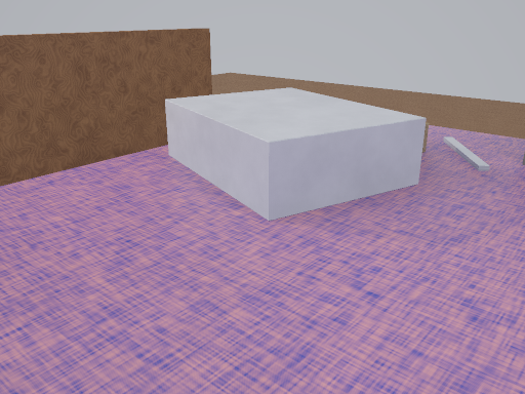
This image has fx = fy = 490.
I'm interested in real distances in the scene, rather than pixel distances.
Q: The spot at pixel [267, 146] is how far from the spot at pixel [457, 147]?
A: 36.2 cm
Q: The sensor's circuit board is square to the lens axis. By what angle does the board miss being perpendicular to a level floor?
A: 21 degrees
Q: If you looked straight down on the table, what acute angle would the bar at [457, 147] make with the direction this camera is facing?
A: 3 degrees
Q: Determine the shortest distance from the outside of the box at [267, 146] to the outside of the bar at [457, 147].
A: 10.2 cm
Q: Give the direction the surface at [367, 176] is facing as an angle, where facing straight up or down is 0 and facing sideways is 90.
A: 90 degrees
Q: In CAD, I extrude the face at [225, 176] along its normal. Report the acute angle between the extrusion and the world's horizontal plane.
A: 0 degrees
